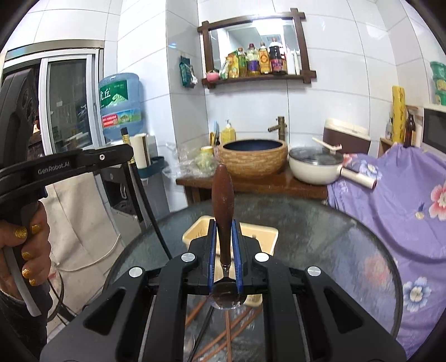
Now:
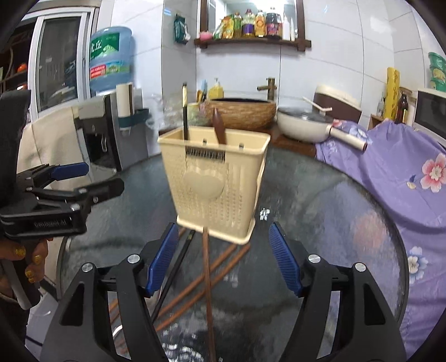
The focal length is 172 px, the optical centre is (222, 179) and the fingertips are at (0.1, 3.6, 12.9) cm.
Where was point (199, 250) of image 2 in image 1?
[222, 313]
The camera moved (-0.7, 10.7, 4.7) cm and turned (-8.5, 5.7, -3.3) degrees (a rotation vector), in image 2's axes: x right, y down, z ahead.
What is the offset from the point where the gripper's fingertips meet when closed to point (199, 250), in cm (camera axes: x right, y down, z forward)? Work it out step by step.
Same point in image 1: (222, 313)
Lens distortion: too large to triangulate
Depth by eye: about 24.8 cm
Right of the camera: about -3.6 cm
Down from the camera: about 10.9 cm
Offset = (right, down, depth) - fingertips = (-3.6, 10.9, 24.8) - (0.1, 3.6, 12.9) = (-3.7, 7.3, 11.9) cm
Is that point where the fingertips would close? no
